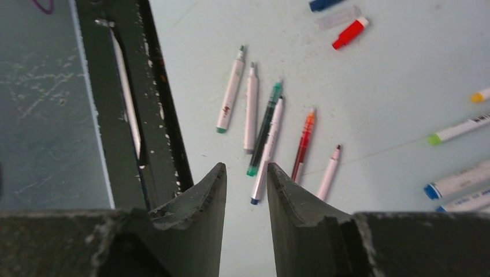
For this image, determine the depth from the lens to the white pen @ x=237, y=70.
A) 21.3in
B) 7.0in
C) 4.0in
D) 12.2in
D) 12.2in
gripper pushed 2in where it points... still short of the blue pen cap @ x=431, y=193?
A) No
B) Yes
A) No
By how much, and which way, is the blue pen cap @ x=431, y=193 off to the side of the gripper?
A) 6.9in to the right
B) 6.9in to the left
A) 6.9in to the right
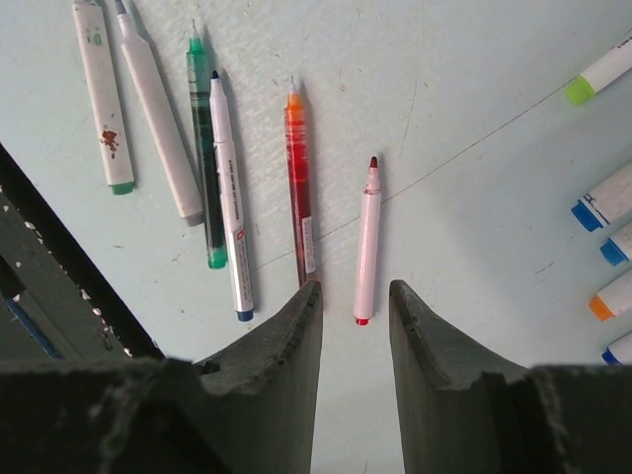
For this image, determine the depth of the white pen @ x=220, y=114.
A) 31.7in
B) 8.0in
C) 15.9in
B) 8.0in
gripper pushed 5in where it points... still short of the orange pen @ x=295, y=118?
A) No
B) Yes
A) No
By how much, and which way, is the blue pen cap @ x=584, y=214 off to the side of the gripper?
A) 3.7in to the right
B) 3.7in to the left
A) 3.7in to the right
